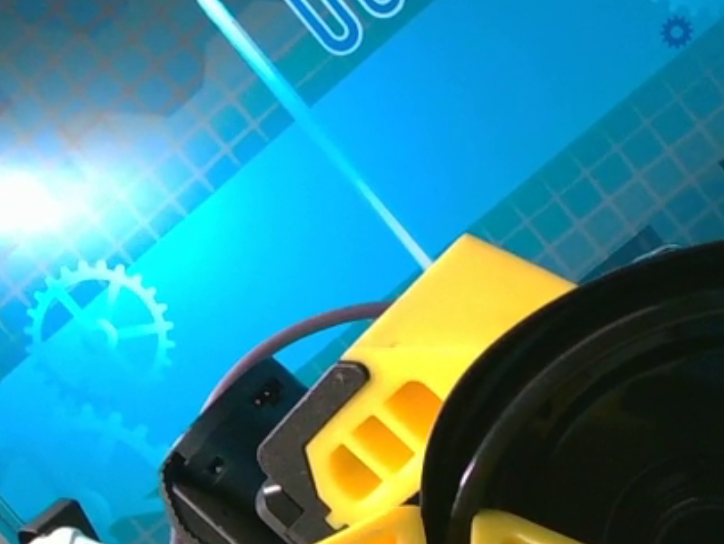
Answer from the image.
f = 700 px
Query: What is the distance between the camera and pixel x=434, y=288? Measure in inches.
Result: Its depth is about 5 in.
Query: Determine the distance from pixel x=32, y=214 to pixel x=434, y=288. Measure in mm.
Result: 706 mm or so.
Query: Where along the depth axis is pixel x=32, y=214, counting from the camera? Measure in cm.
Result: I'd estimate 73 cm.
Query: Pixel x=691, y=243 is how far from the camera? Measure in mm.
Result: About 655 mm from the camera.
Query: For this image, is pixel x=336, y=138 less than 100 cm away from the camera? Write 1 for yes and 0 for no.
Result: 1
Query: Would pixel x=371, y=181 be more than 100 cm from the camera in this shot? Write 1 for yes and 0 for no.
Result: 0
